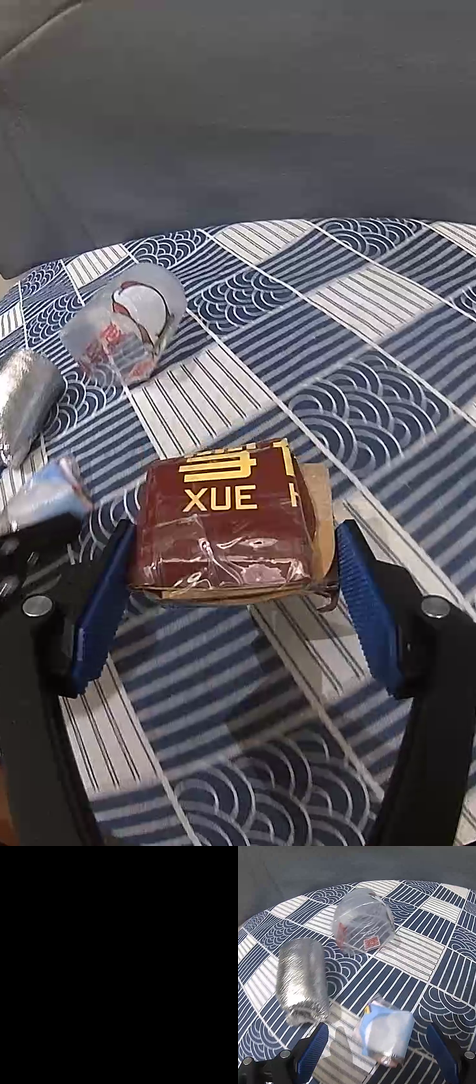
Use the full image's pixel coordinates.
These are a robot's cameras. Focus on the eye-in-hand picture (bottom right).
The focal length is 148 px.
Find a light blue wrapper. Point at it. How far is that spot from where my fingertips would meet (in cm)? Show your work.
Where the fingertips would meet: pixel (378, 1024), depth ≈ 13.1 cm
Light blue wrapper: pixel (385, 1037), depth ≈ 10.4 cm
Forward = object depth − fingertip depth = 10.4 − 13.1 = -2.7 cm
Right of the fingertips ≈ 0.5 cm
Down from the fingertips ≈ 0.3 cm
Distance = √(forward² + right² + down²) = √((-2.7)² + 0.5² + 0.3²) = 2.8 cm
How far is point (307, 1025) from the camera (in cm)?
13.8
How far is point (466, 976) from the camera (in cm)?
16.5
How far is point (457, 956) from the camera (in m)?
0.18
